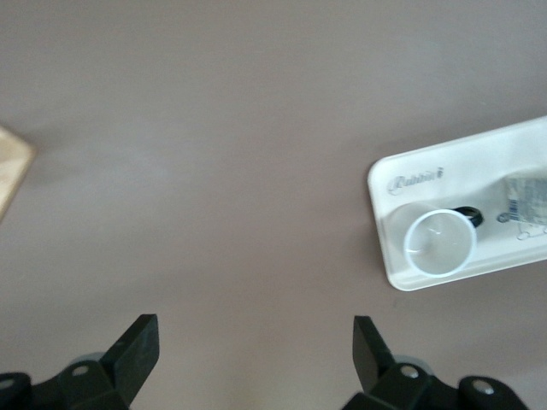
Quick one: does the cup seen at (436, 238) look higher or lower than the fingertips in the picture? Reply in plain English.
In the picture, the cup seen at (436, 238) appears higher than the fingertips.
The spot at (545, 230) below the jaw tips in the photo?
No.
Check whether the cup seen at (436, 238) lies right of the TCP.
yes
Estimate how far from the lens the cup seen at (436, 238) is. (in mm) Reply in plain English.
Looks like 525 millimetres.
